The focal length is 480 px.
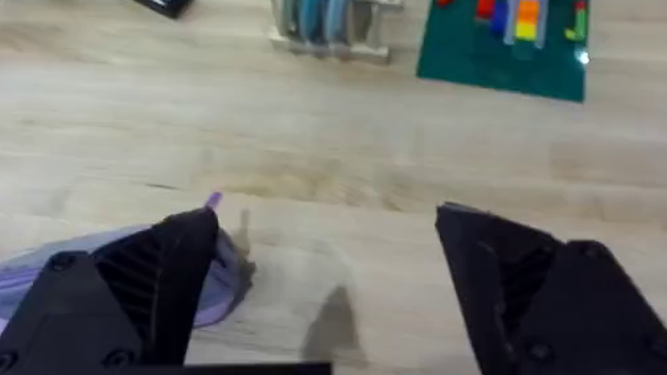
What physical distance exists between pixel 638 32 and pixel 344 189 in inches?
13.42

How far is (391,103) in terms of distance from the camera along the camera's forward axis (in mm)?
485

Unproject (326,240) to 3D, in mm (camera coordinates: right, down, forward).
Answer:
(-6, 48, 438)

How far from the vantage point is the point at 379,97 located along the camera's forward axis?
0.488 metres

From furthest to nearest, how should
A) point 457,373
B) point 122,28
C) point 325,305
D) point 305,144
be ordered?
1. point 122,28
2. point 305,144
3. point 325,305
4. point 457,373

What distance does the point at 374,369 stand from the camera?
395 millimetres

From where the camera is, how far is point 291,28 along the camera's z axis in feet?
1.548

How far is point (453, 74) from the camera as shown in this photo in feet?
1.607

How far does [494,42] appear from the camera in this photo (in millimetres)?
498

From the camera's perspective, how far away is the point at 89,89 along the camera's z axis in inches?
20.48

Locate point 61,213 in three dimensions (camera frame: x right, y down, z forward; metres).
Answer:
(-0.266, 0.025, 0.468)

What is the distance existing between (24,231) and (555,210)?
49.8cm

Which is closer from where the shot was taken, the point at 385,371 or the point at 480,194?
the point at 385,371

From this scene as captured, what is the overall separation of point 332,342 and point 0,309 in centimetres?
25.9

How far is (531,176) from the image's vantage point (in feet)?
1.460

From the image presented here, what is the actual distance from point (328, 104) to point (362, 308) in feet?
0.670

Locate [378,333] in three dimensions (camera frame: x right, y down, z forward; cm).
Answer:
(3.7, 12.2, 40.5)

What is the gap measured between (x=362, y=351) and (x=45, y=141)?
387 millimetres

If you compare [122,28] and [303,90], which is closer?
[303,90]

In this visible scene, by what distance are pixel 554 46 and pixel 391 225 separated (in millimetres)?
251

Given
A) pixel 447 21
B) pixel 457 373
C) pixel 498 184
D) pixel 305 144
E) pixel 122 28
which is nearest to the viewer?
pixel 457 373

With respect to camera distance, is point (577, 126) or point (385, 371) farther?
point (577, 126)

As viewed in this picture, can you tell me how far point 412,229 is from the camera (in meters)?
0.436
